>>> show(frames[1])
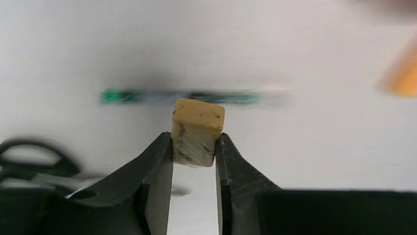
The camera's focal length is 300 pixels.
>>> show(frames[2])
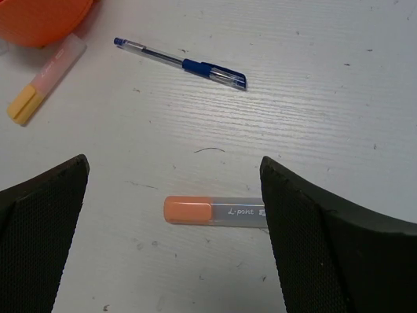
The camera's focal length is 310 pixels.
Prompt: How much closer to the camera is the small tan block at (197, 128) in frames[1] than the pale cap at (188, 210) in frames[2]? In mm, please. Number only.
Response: 137

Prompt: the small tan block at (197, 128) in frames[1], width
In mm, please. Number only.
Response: 21

